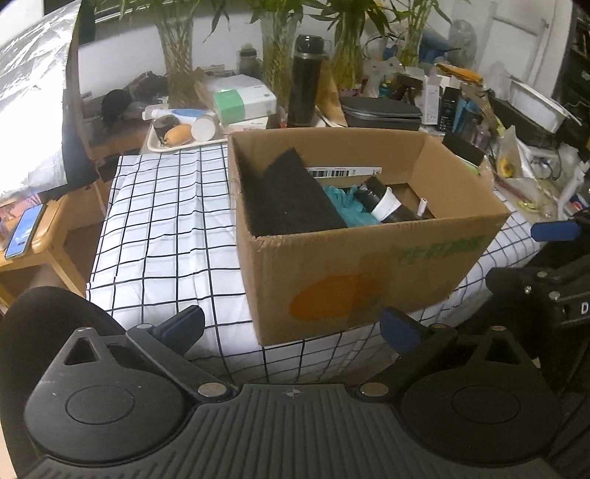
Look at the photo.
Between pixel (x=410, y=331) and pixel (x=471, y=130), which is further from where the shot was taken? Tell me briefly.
As for pixel (x=471, y=130) and pixel (x=410, y=331), the farther away is pixel (x=471, y=130).
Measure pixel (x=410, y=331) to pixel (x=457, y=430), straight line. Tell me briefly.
The Euclidean distance from pixel (x=410, y=331) to pixel (x=457, y=430) measures 62 mm.
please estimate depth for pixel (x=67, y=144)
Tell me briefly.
The camera is separated from pixel (x=67, y=144) by 434 mm.
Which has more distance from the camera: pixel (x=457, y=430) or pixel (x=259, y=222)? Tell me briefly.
Looking at pixel (x=259, y=222) and pixel (x=457, y=430), the one further back is pixel (x=259, y=222).
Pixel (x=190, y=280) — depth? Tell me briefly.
Pixel (x=190, y=280) appears at a camera distance of 328 mm.
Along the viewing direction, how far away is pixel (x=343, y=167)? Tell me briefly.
The depth of pixel (x=343, y=167) is 320 mm.
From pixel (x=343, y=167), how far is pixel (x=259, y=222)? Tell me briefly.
Measured point to point, pixel (x=343, y=167) and pixel (x=259, y=222) are 138 mm apart.
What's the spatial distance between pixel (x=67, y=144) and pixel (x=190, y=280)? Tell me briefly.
Pixel (x=67, y=144) and pixel (x=190, y=280) sit about 485 mm from each other.
